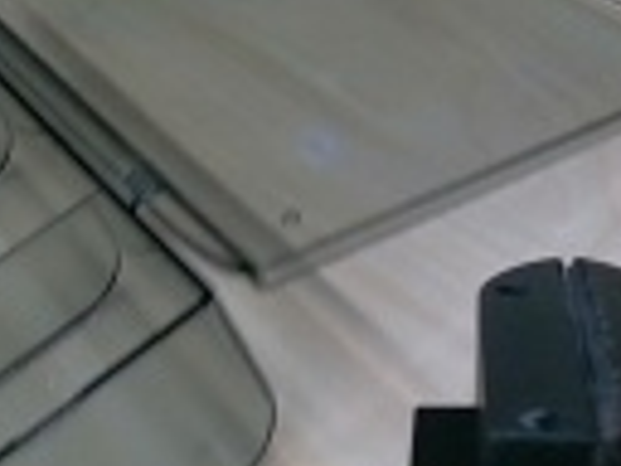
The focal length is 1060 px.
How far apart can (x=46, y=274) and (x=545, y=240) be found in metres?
0.112

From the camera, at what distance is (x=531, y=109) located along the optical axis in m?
0.237

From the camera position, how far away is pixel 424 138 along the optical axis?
241mm

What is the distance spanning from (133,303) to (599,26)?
12.6 centimetres

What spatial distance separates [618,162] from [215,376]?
0.095 meters

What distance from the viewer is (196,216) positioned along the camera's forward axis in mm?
181

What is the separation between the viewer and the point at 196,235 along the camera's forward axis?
177 millimetres

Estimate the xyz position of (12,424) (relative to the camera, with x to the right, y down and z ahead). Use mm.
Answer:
(-59, 39, 220)

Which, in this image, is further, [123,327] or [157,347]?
[123,327]

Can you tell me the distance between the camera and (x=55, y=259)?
9.80 inches

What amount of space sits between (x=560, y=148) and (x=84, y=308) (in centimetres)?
10.9

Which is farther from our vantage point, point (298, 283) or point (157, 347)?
point (298, 283)

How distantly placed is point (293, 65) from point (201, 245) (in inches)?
4.20

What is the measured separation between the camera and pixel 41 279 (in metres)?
0.246

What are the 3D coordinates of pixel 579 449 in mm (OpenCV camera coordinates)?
(19, 16, 74)

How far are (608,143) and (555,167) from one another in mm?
13

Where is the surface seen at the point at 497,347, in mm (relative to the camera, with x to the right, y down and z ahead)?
(16, 10, 88)

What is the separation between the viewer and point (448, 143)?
0.238 meters

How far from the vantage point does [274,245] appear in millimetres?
234

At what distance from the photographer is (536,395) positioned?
0.080m
